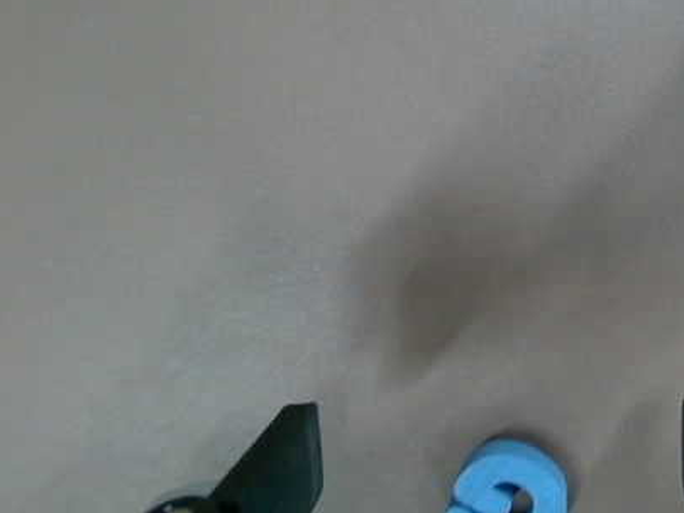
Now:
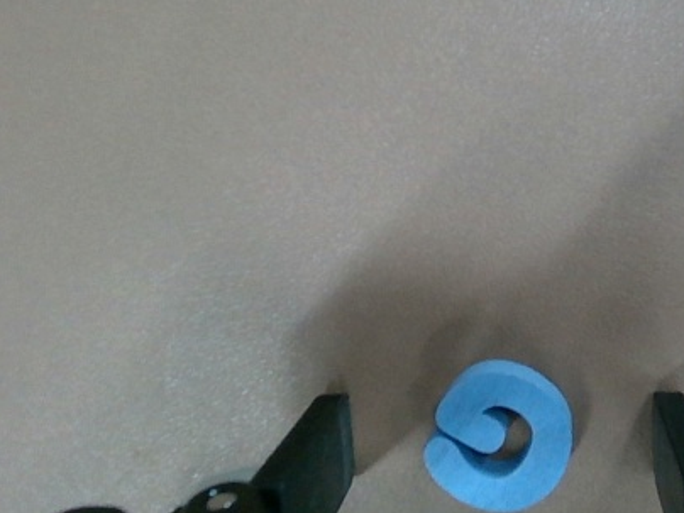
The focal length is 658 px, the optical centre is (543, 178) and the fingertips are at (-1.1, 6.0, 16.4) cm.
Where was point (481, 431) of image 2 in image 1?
[491, 502]
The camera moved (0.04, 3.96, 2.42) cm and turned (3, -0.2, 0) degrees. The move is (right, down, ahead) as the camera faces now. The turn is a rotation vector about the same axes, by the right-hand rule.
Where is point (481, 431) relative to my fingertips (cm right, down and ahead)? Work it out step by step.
Match in image 1: (491, 502)
Lens distortion: small
Corrected for the turn = (491, 502) rotated by (-3, 0.2, 0) degrees = (492, 546)
Parallax in y = 546 − 431 = 115 px
Pixels from centre = 546 − 178 = 368 px
Depth = (focal length × move down − pixels from centre × move ahead) ÷ parallax = (658 × 3.96 − 368 × 2.42) ÷ 115 = (2605.68 − 890.56) ÷ 115 = 1715.12 ÷ 115 = 14.9 cm
Right of the camera = (x − centre x) × depth ÷ focal length = (481 − 543) × 14.9 ÷ 658 = -1.4 cm
Down from the camera = (y − centre y) × depth ÷ focal length = (431 − 178) × 14.9 ÷ 658 = 5.7 cm
Offset = (right, down, depth) − fingertips = (-1.4, 5.7, 14.9) − (-1.1, 6.0, 16.4) = (-0.3, -0.3, -1.5) cm
Would the fingertips close on that exact spot? yes
